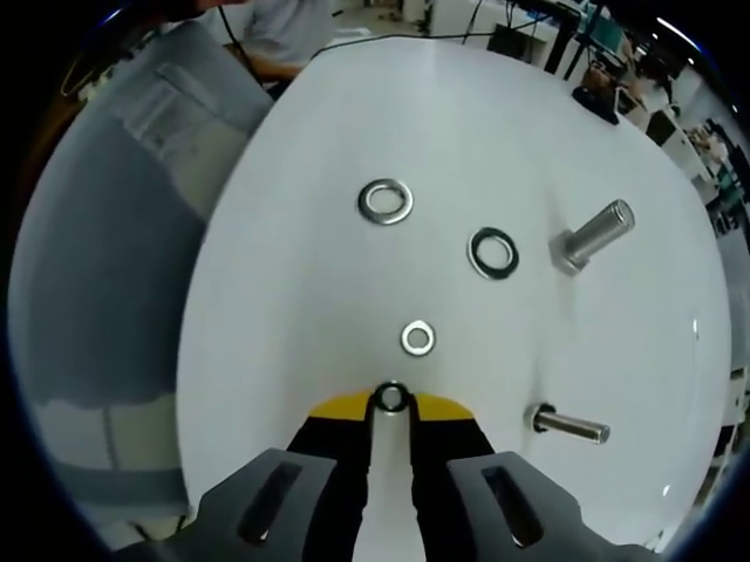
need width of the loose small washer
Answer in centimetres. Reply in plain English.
I'd estimate 1.9 centimeters.
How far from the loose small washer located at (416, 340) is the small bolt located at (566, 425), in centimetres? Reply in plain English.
About 9.3 centimeters, straight-line.
